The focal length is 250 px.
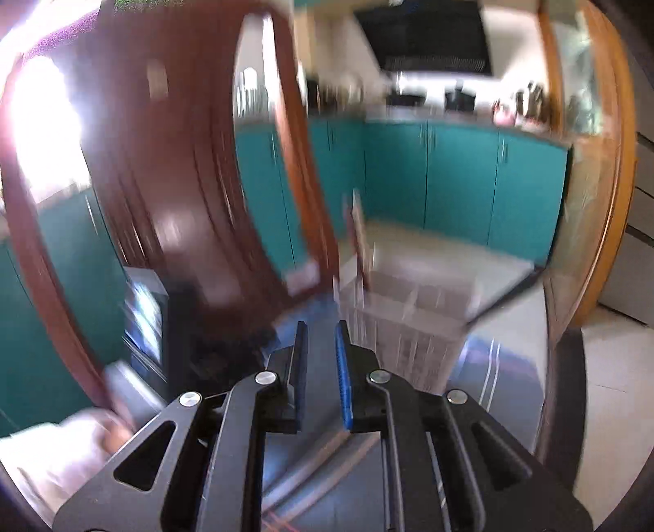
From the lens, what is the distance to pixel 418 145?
49.95 inches

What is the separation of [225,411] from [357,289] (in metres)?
0.233

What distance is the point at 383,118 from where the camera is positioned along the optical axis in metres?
1.309

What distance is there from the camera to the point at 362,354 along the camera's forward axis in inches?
3.81

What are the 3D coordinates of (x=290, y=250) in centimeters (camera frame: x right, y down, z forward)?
(-16.2, -7.4, 121.8)

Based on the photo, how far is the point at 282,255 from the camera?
3.889ft

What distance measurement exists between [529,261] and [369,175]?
3.845ft

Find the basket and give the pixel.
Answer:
(408,311)

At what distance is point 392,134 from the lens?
1.332m

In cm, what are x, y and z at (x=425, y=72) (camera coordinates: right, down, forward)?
(73.3, -138.4, 129.4)

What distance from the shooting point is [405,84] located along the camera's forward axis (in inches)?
56.85

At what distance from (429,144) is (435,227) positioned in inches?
20.56

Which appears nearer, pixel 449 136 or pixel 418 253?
pixel 449 136

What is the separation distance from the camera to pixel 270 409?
6.8cm

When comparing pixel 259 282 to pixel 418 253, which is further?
pixel 418 253

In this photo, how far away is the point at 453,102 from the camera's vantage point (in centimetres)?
116.4

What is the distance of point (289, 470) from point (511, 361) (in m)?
0.361

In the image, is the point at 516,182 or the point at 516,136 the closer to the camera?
the point at 516,136
